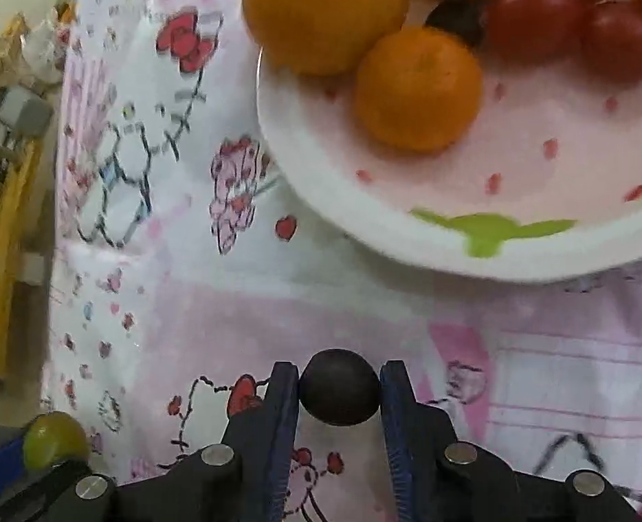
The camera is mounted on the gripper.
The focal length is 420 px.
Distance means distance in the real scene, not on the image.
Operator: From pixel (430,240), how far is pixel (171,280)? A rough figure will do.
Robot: 115 millimetres
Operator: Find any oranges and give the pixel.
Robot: (418,89)
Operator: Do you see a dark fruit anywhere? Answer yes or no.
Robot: yes
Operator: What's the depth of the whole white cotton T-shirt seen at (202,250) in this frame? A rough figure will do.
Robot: can't see any whole white cotton T-shirt
